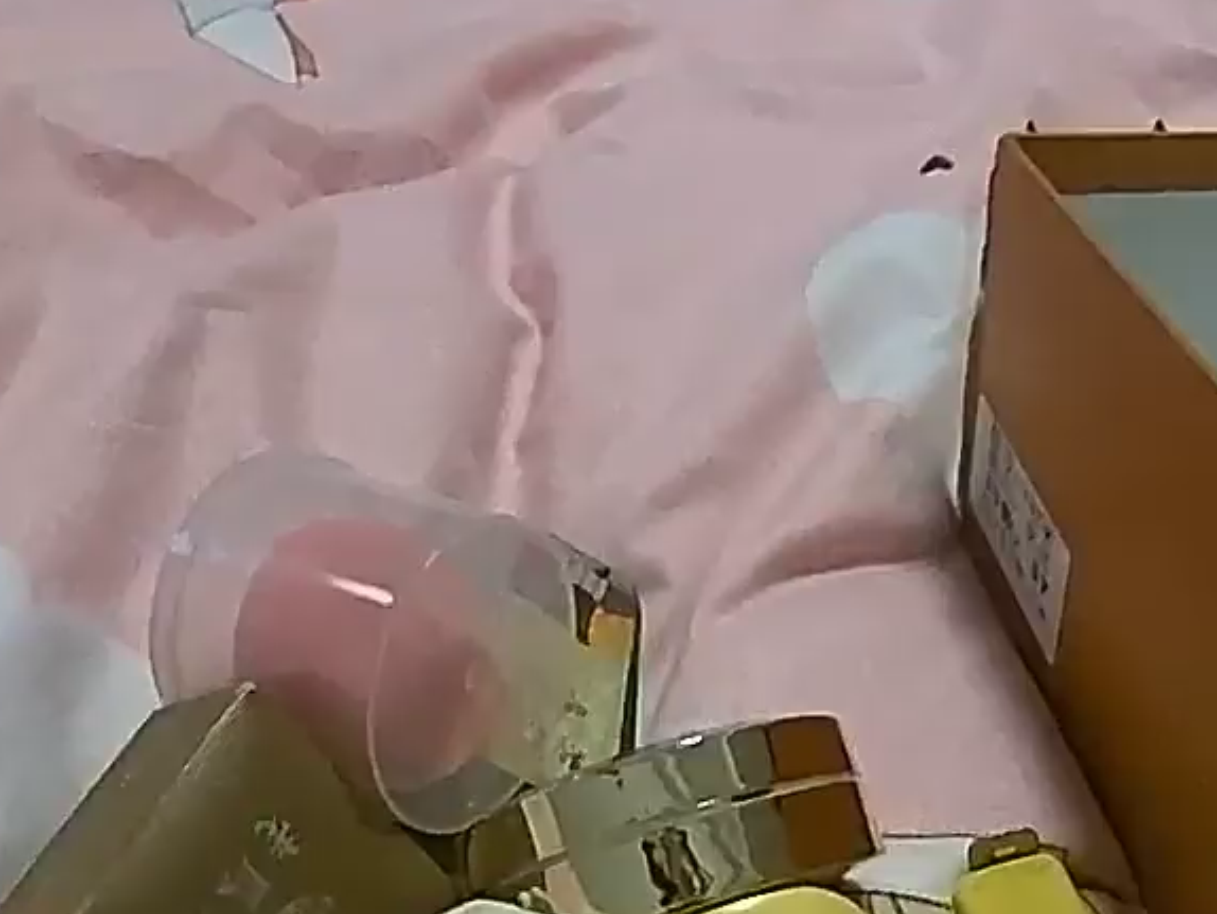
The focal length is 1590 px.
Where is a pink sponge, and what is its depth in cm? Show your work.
Location: (395, 654)
Endpoints: (271, 550), (477, 739)
Apparent size = sqrt((477 - 271)^2 + (739 - 550)^2) = 280 px
True size ≈ 5.2 cm
Distance from the camera = focal length * true size / apparent size = 1590 * 5.2 / 280 = 29.5 cm
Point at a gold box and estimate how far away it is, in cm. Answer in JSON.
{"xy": [215, 866], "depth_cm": 24.1}
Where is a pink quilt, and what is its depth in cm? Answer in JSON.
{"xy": [395, 124], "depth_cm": 46.6}
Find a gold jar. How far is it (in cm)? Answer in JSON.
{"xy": [702, 834], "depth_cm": 26.4}
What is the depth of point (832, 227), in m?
0.448
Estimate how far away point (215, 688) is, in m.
0.272
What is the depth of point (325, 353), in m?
0.381
